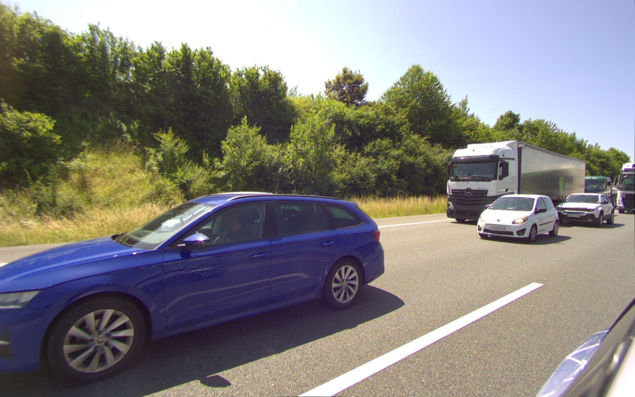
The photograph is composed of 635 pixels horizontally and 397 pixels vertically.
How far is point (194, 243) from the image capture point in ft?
15.1

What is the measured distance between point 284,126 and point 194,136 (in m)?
7.09

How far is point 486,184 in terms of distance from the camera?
15185mm

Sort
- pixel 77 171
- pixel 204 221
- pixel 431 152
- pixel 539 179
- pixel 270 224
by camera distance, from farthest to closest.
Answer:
1. pixel 431 152
2. pixel 539 179
3. pixel 77 171
4. pixel 270 224
5. pixel 204 221

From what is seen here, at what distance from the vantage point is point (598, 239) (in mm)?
10817

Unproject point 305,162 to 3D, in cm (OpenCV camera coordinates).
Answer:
(-52, -193, 2041)

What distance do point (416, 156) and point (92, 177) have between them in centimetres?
2391

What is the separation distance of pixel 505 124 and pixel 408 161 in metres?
40.1

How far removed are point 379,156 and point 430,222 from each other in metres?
11.5

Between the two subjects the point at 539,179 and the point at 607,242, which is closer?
the point at 607,242

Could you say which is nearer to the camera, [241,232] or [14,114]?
[241,232]

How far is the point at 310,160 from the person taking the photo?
2051cm

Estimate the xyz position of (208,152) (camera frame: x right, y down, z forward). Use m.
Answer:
(-7.06, -2.76, 22.05)

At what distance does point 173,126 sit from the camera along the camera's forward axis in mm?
22433

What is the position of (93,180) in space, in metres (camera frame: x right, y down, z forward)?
(-10.73, -0.65, 16.00)

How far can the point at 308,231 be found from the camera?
400 centimetres

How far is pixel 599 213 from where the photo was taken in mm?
14934

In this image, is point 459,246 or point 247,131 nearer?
point 459,246

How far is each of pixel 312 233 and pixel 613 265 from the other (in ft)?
22.5

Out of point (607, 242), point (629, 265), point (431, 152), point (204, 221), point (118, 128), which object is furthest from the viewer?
point (431, 152)

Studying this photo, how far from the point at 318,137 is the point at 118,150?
38.8 feet

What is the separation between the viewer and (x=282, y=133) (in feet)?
88.1

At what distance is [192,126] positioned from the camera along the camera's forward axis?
73.9ft
